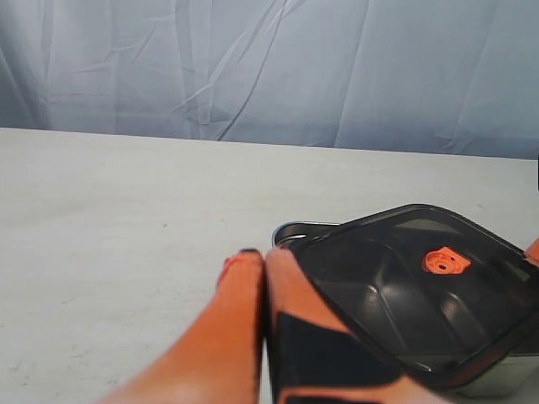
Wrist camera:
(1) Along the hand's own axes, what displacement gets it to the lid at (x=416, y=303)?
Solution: 13.5 cm to the right / 18.2 cm down / 22.8 cm forward
